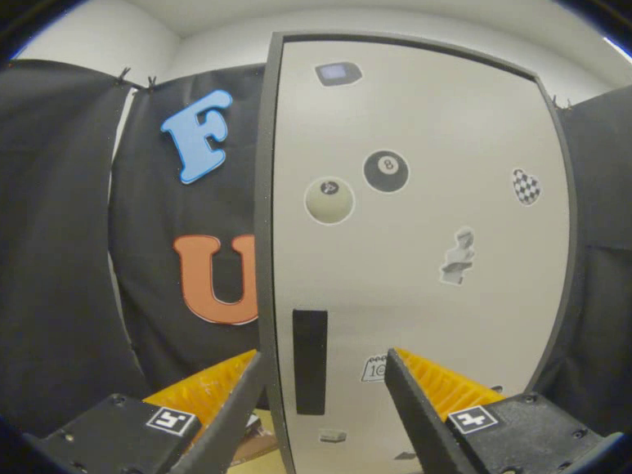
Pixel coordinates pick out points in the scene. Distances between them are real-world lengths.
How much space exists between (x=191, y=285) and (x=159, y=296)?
128 mm

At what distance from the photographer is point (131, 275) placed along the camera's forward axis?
0.690 m

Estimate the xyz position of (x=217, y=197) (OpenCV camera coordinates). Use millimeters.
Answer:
(-272, -129, 701)

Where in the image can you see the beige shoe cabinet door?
(416, 279)

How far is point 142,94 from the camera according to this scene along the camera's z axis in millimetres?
748

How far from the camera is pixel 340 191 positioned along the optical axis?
9.44 inches

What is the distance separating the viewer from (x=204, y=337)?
0.673 metres

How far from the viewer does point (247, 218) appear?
696 millimetres

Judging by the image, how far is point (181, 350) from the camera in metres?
0.669

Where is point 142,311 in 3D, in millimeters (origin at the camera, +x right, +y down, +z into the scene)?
(-544, 256, 681)

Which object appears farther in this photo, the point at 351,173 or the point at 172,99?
the point at 172,99

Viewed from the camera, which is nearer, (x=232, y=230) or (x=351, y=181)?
(x=351, y=181)

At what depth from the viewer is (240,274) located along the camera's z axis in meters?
0.680

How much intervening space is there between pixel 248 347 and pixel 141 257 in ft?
1.469

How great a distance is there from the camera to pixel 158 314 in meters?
0.678

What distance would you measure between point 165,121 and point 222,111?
8.49 inches

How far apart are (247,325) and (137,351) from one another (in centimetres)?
45.9
